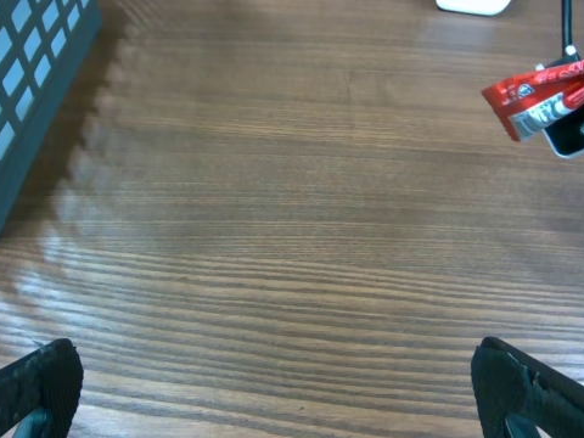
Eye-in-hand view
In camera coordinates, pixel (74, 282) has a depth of 25.9 centimetres.
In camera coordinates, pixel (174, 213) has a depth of 29.6 centimetres.
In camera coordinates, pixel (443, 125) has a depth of 37.5 centimetres.
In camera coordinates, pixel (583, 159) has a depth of 36.8 centimetres.
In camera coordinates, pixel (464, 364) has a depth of 25.7 centimetres.
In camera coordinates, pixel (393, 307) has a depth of 27.3 centimetres.
